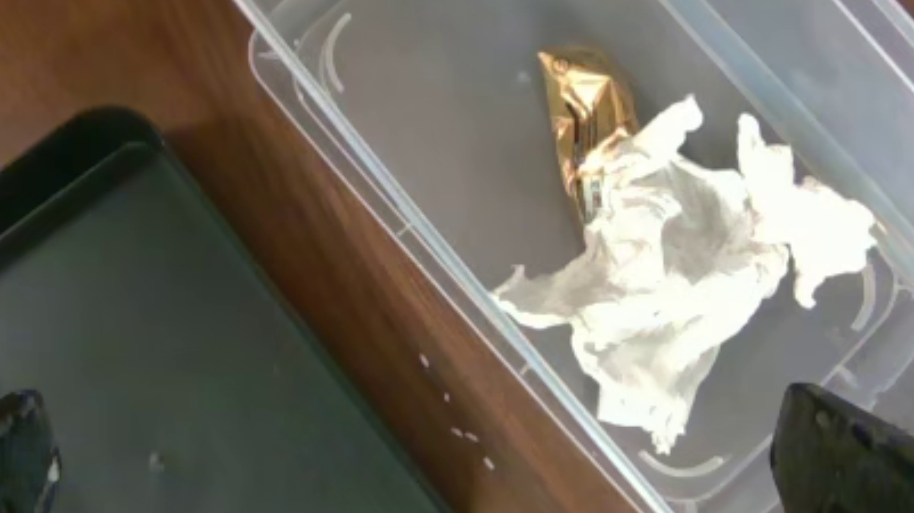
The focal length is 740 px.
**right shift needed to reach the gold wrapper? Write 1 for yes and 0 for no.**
1

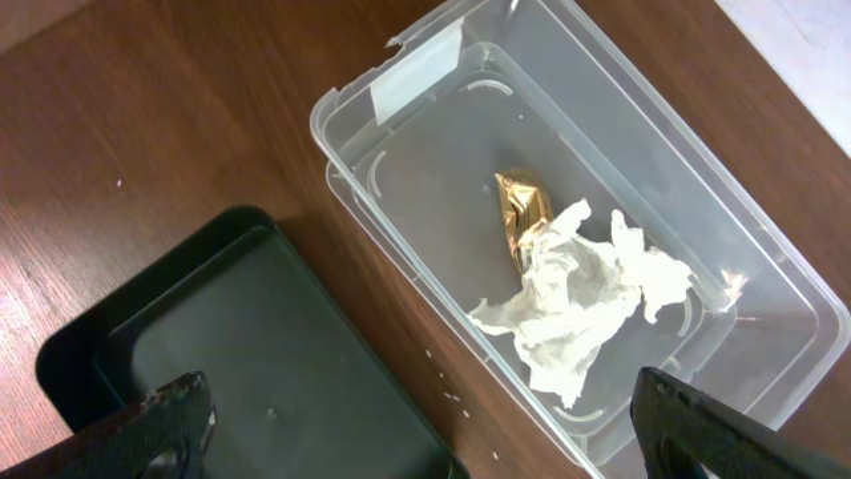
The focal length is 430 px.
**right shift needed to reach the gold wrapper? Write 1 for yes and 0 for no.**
1

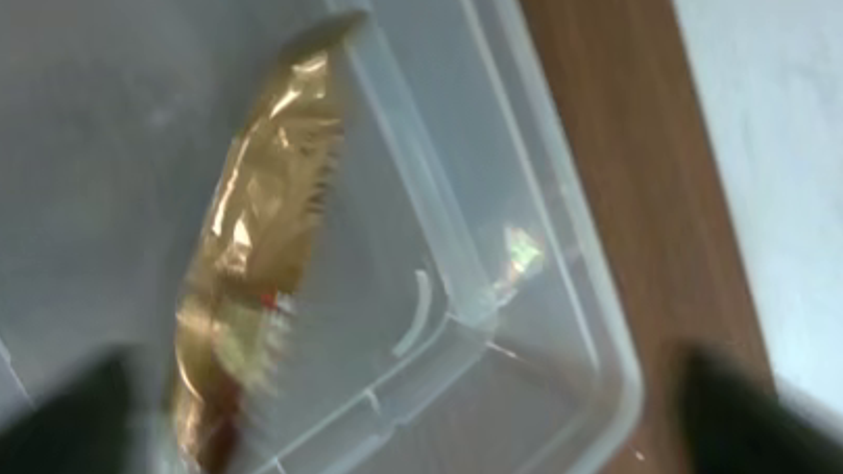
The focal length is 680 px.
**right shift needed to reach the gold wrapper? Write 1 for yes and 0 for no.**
0

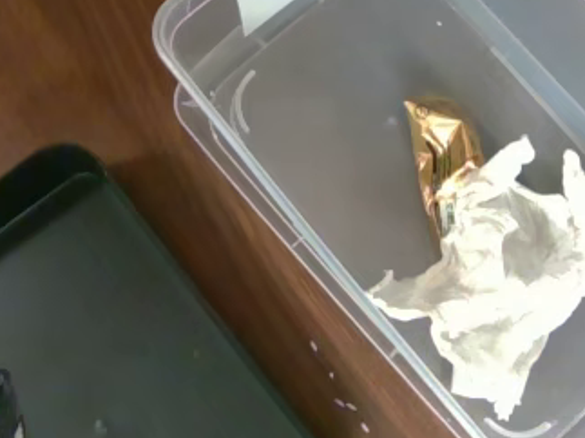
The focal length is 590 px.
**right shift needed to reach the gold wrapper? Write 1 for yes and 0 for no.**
1

